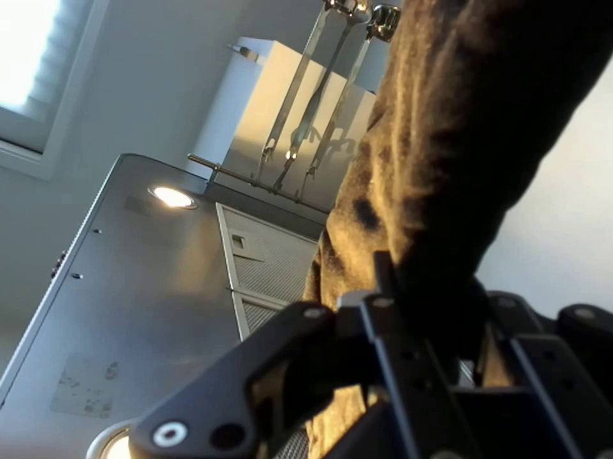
- farthest of the point at (242, 284) and the point at (159, 378): The point at (242, 284)
- the point at (0, 83)–the point at (92, 232) distance: 1.11 m
- nearer item, the point at (85, 357) vs the point at (0, 83): The point at (85, 357)
- the point at (92, 232) camera range: 0.45 m
- d(the point at (242, 284), the point at (575, 359)): 0.41 m
- the point at (575, 359) depth (from camera): 0.09 m
- 3D dist the point at (159, 378) to the point at (612, 175): 0.48 m
- the point at (612, 175) depth value: 0.49 m
